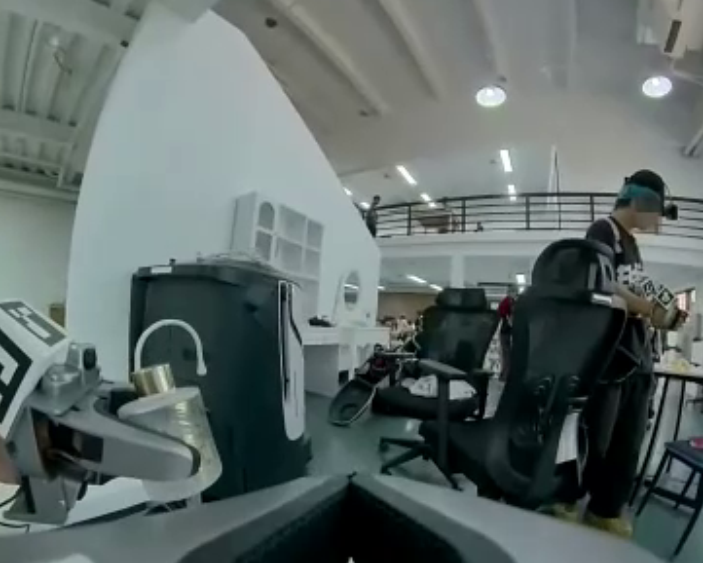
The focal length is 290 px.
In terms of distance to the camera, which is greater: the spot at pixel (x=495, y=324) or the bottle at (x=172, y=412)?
The spot at pixel (x=495, y=324)
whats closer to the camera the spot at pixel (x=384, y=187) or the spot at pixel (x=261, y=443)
The spot at pixel (x=261, y=443)
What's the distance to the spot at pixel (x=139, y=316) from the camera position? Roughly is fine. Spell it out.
One hundred three centimetres
